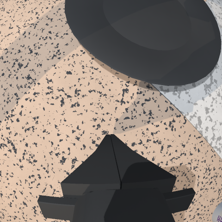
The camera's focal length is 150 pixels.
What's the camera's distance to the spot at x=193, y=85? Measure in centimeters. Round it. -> 19 centimeters
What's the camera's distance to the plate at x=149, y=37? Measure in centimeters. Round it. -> 19 centimeters
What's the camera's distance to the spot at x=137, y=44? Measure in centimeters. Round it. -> 19 centimeters
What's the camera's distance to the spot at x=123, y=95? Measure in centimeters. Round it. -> 18 centimeters
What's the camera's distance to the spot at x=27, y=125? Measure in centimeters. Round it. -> 17 centimeters
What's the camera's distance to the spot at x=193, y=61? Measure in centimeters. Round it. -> 18 centimeters
